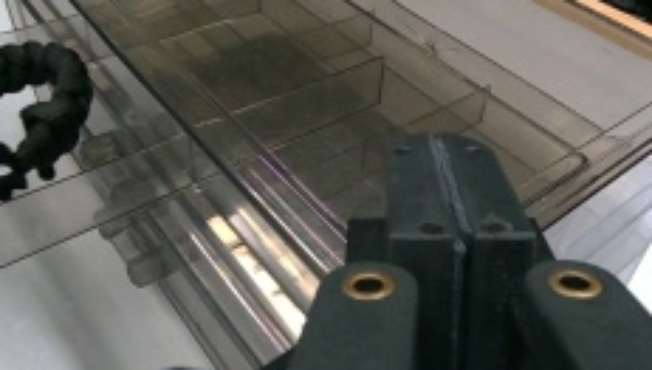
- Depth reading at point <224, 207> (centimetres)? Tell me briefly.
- I'd estimate 13.5 centimeters.
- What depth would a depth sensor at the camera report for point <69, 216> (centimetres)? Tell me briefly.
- 25.1 centimeters or so.
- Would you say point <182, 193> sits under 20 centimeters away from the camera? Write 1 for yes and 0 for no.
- 1
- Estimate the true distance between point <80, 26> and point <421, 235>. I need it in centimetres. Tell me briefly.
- Around 14.0 centimeters.
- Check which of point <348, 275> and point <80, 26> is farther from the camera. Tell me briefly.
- That's point <80, 26>.
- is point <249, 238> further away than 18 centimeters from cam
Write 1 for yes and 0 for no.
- 0
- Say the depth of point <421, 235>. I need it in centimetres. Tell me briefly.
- Roughly 7.8 centimeters from the viewpoint.
